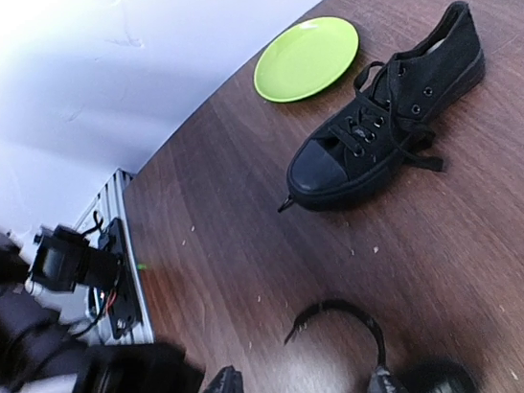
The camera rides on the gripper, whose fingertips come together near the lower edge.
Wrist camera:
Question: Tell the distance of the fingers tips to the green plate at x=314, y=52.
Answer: 40.1 cm

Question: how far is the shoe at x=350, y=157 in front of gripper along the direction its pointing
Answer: 20.0 cm

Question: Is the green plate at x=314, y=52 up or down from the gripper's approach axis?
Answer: up

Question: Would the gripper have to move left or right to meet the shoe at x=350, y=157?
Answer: right

